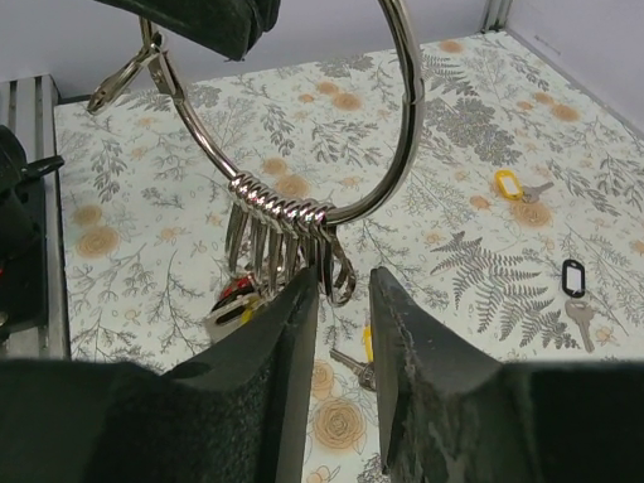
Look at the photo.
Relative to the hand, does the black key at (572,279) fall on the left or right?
right
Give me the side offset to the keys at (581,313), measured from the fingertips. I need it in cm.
right 21.8cm
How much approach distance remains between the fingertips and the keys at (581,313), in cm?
14.4cm
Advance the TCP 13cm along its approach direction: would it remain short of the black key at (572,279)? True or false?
true
